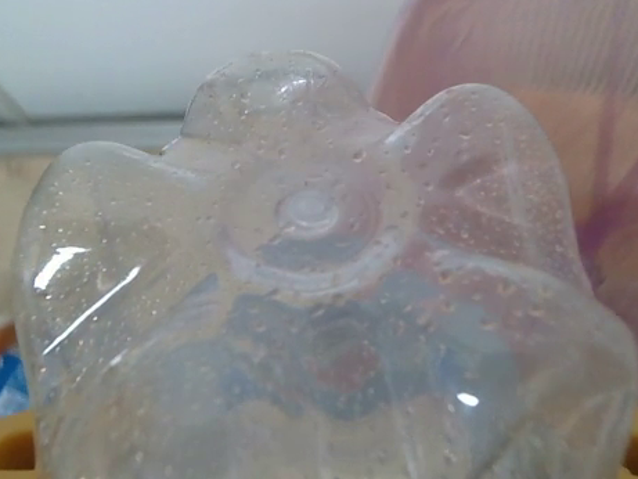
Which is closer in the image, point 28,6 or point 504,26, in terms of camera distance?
point 504,26

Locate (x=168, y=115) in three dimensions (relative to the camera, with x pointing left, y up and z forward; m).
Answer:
(0.197, 0.162, 0.709)

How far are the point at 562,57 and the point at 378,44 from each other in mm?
311

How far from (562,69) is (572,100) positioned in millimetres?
27

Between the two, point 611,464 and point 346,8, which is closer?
point 611,464

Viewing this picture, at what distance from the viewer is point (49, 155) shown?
64.8 centimetres

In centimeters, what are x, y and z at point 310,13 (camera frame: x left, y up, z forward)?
(0.8, 23.7, 55.5)

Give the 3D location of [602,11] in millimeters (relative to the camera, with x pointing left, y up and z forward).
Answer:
(-150, 120, 274)

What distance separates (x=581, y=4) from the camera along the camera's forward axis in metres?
0.27

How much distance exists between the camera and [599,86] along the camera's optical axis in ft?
1.03

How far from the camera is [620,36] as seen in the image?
0.28m

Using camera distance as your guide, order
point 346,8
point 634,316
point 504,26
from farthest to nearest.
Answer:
point 346,8 > point 634,316 > point 504,26

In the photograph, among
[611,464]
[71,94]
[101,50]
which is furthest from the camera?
[71,94]

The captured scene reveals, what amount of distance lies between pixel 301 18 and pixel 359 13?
0.06m

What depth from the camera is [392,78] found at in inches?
9.88

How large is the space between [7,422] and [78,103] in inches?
29.13

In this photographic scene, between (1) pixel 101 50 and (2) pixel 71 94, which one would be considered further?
(2) pixel 71 94

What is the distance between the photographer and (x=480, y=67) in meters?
0.31

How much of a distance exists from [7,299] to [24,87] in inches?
12.04

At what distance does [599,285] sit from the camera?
0.46 meters

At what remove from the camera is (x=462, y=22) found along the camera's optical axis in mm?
280

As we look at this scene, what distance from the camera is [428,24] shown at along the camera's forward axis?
26.6cm

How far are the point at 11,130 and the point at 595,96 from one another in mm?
666
